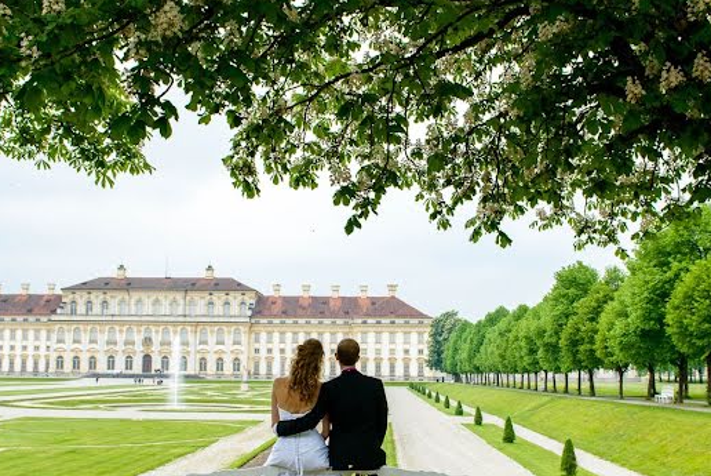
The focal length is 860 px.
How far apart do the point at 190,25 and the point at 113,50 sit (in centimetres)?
47

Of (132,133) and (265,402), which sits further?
(265,402)

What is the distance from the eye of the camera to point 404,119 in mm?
7507

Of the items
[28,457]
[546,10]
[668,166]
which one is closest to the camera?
[546,10]

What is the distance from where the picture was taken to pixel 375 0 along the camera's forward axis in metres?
6.10

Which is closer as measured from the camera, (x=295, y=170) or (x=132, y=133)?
(x=132, y=133)

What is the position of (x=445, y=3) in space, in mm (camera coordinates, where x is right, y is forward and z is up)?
(600, 5839, 1555)

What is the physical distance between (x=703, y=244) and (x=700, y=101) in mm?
35109

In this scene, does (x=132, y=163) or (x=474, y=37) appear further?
(x=132, y=163)

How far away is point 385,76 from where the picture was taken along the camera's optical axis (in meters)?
7.57

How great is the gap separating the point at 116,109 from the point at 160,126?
10.6 ft

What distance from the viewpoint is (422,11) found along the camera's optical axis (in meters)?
6.64

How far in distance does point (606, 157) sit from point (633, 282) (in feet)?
112

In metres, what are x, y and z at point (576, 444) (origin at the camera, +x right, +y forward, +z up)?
(7.39, 28.33, -6.91)

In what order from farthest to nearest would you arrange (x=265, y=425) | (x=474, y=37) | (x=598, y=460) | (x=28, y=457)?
(x=265, y=425) > (x=598, y=460) > (x=28, y=457) > (x=474, y=37)

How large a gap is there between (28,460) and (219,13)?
16.3m

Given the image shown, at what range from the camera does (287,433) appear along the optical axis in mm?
5803

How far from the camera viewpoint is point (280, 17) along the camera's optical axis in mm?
5171

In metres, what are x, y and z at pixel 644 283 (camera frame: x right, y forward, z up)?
(12.61, 37.55, -2.01)

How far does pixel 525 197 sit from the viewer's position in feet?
28.3

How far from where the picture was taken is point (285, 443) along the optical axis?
19.2 ft

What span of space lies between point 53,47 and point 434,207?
524 centimetres

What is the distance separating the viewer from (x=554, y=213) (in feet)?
32.5
